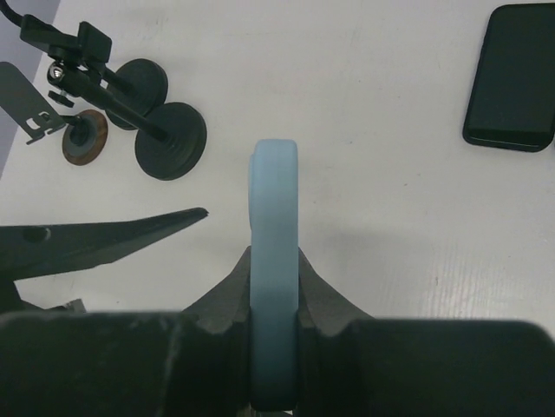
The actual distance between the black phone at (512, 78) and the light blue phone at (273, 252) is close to thirty-six centimetres.
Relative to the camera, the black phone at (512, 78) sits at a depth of thirty-three centimetres.
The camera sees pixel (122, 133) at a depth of fifty-two centimetres.
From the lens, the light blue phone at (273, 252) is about nine centimetres away.
